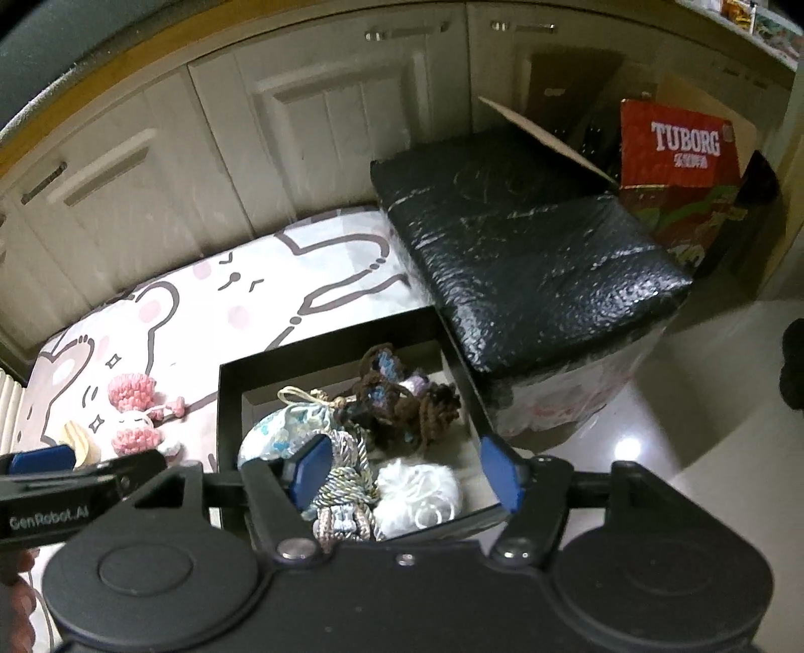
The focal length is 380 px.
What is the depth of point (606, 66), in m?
0.401
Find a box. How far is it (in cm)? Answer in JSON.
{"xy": [228, 402], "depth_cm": 29.1}
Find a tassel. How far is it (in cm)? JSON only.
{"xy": [346, 482], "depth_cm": 24.7}
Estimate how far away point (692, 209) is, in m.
0.399
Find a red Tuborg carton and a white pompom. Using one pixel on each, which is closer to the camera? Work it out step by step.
Red Tuborg carton: pixel (678, 166), depth: about 34.5 cm
White pompom: pixel (419, 490), depth: about 23.8 cm
Depths: 23.8 < 34.5
Closer: white pompom
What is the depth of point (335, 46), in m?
0.333
